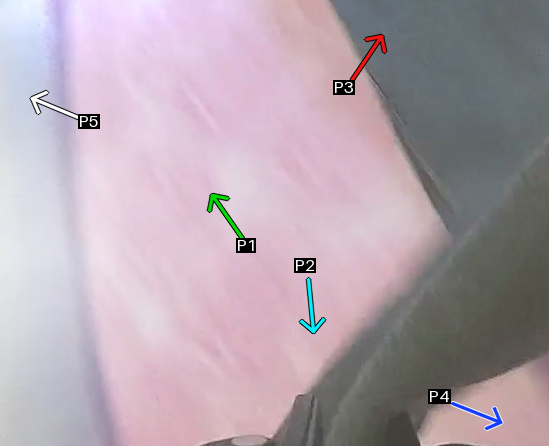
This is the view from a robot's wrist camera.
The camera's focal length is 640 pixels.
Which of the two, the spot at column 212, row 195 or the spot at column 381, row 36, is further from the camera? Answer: When the spot at column 212, row 195 and the spot at column 381, row 36 are compared by camera distance, the farther is the spot at column 212, row 195.
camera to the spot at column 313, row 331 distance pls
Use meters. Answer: The distance from the camera to the spot at column 313, row 331 comes out to 0.425 m.
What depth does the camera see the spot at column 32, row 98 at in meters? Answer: The depth of the spot at column 32, row 98 is 0.605 m.
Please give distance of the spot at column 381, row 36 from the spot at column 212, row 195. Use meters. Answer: Between the spot at column 381, row 36 and the spot at column 212, row 195, the distance is 0.180 m.
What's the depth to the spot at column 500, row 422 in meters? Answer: The spot at column 500, row 422 has a depth from the camera of 0.336 m.
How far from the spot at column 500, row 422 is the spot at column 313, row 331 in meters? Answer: In the real scene, the spot at column 313, row 331 and the spot at column 500, row 422 are separated by 0.141 m, point to point.
